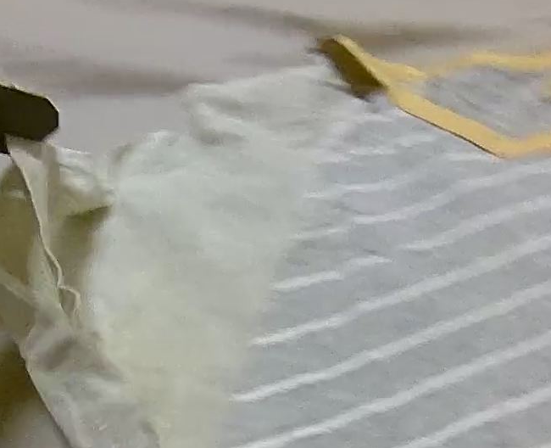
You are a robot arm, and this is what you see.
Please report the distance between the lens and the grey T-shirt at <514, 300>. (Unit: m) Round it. 0.20 meters
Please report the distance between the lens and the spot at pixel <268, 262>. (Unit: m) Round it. 0.23 meters
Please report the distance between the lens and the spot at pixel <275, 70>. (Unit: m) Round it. 0.31 meters
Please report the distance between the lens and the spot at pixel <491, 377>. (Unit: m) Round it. 0.18 meters
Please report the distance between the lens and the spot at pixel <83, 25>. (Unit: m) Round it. 0.37 meters
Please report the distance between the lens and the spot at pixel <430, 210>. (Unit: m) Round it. 0.23 meters
